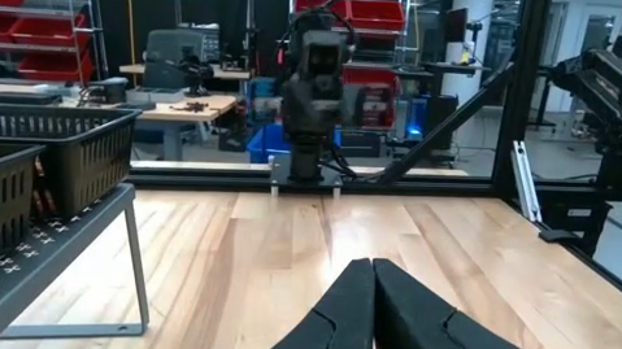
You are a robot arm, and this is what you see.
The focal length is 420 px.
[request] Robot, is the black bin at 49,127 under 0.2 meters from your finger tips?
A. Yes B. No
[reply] B.
